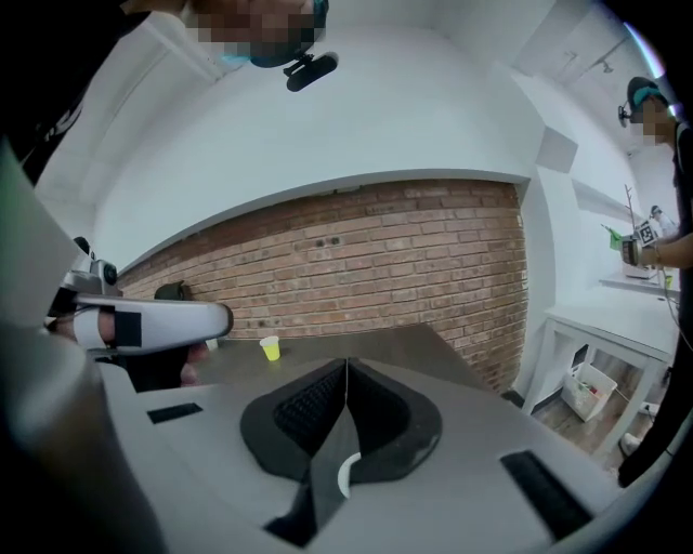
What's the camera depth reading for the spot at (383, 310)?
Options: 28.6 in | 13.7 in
28.6 in
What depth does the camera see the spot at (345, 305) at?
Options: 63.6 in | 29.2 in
29.2 in
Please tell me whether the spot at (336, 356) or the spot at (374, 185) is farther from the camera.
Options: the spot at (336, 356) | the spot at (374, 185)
the spot at (374, 185)
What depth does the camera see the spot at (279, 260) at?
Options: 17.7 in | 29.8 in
29.8 in
